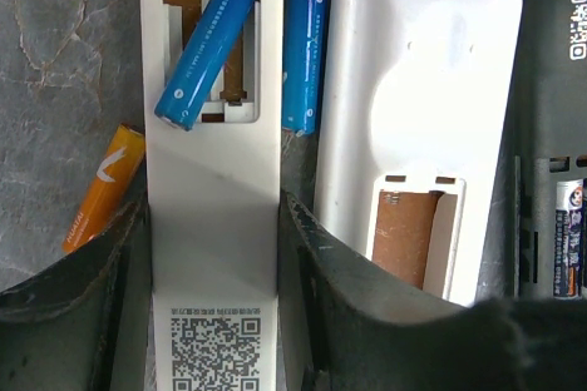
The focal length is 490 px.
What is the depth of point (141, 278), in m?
0.11
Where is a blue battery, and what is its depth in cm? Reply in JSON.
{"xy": [221, 23], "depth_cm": 11.8}
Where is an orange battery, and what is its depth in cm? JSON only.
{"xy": [123, 159], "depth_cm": 13.9}
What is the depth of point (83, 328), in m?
0.06
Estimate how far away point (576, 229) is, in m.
0.14
